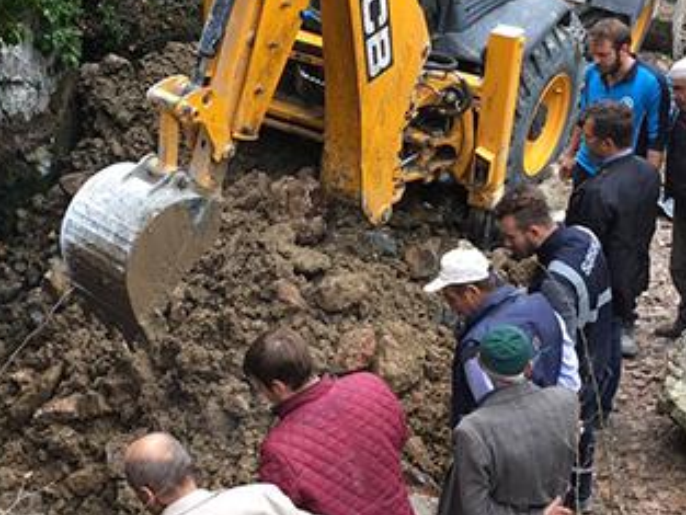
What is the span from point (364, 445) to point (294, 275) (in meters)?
2.41

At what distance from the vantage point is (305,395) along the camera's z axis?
3937 mm

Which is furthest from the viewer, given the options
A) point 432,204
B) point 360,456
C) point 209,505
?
point 432,204

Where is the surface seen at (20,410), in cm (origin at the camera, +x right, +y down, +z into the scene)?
(-161, 77, 593)

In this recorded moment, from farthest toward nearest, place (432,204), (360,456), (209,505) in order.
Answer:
(432,204) → (360,456) → (209,505)

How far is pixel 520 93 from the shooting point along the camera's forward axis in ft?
22.4

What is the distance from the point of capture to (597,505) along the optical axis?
561 cm

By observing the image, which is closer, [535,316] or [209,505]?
[209,505]

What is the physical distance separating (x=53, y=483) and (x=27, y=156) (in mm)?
2743

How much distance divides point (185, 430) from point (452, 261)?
181cm

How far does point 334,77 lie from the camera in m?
5.98

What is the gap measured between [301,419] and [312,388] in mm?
111

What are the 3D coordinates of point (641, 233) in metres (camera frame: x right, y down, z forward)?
(1.37, -0.11, 5.63)

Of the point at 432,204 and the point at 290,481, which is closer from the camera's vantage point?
the point at 290,481

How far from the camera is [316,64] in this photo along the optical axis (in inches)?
269

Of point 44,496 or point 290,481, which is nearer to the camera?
point 290,481

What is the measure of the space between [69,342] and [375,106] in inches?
79.4

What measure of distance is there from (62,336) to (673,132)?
332cm

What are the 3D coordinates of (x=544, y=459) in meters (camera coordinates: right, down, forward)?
(0.65, 0.66, 4.00)

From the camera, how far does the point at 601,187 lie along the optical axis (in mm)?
5503

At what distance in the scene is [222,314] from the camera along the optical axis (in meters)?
6.08

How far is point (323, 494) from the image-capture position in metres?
3.87

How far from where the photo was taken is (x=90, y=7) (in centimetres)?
858
